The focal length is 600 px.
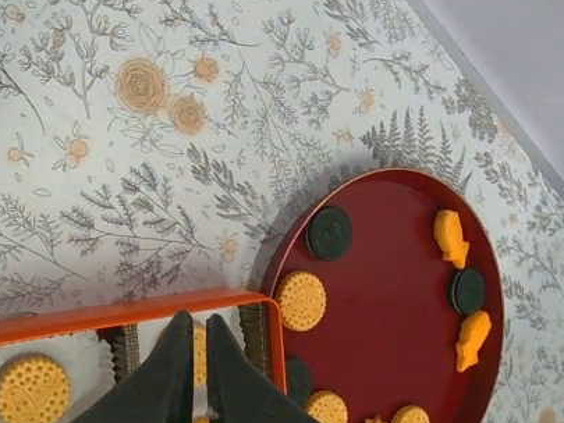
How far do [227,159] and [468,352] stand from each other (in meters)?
0.33

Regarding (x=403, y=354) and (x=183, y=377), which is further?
(x=403, y=354)

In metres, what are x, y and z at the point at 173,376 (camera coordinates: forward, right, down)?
(0.099, -0.019, 0.028)

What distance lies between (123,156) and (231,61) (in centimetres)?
11.9

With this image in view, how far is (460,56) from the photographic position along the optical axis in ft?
2.08

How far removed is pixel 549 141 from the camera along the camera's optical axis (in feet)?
2.35

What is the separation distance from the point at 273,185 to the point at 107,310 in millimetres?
180

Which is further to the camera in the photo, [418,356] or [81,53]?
[418,356]

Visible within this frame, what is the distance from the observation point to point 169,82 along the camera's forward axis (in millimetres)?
434

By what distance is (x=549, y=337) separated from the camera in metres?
0.73

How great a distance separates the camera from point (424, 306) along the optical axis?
59.2 cm

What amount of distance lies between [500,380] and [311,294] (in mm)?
304

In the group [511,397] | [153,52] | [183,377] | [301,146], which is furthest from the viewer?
[511,397]

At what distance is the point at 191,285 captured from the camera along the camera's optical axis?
44.2 centimetres

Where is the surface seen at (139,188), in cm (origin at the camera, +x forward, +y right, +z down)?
(41.7, -10.1, -1.6)

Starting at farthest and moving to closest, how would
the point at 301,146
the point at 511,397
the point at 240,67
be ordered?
the point at 511,397 > the point at 301,146 > the point at 240,67

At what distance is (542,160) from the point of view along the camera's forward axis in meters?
0.72

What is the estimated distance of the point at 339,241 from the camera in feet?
1.67

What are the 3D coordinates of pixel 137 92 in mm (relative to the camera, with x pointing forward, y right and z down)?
(418, -103, -84)

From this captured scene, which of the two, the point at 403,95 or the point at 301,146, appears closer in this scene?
the point at 301,146

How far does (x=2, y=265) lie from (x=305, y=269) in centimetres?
24.3

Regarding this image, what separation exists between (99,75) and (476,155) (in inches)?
16.08

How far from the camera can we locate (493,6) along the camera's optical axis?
0.58 metres
